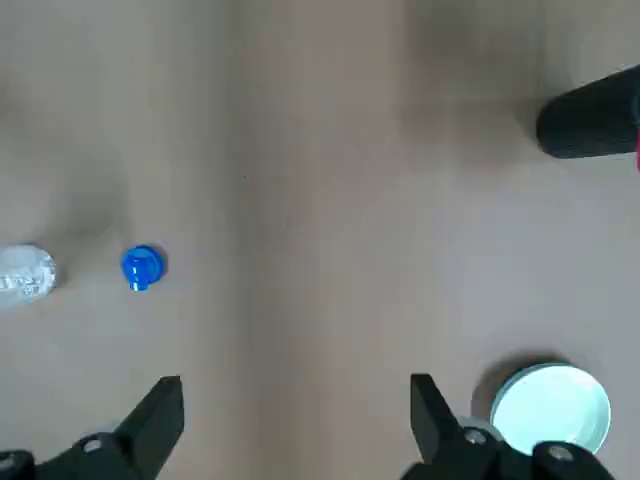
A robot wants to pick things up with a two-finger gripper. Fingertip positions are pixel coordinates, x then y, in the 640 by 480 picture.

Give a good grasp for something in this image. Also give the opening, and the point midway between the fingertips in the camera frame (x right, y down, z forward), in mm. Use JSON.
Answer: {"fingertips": [[132, 242], [158, 290]], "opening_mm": 87, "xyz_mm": [-281, 39, 616]}

